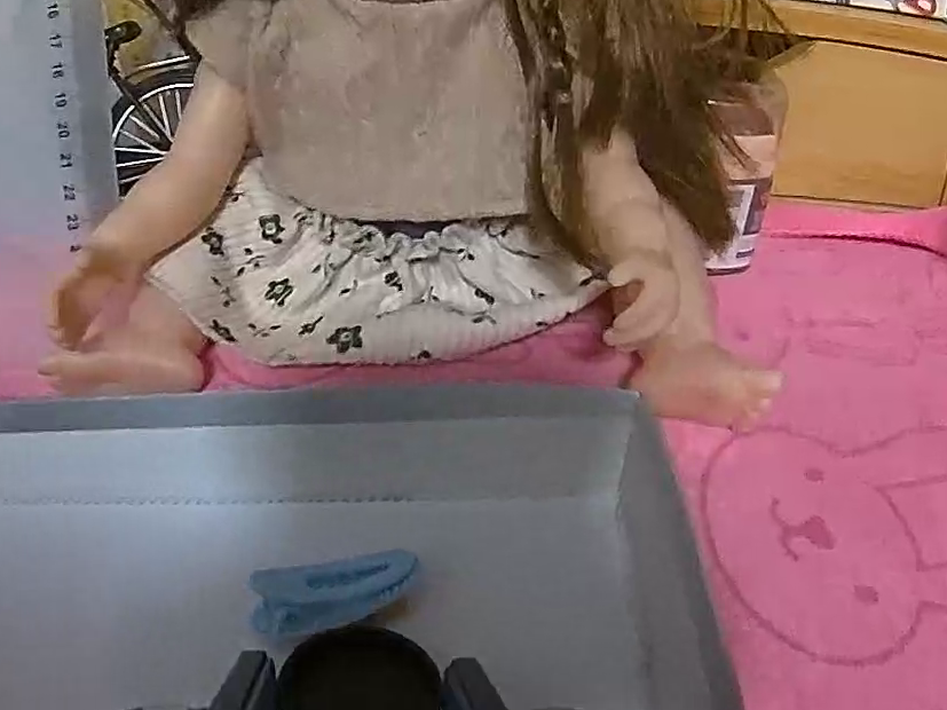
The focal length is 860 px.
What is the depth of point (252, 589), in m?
0.189
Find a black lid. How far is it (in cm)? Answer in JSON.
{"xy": [357, 693], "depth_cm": 16.4}
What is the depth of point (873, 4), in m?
0.252
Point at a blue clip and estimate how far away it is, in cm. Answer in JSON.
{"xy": [325, 596], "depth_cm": 18.5}
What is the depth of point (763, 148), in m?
0.245
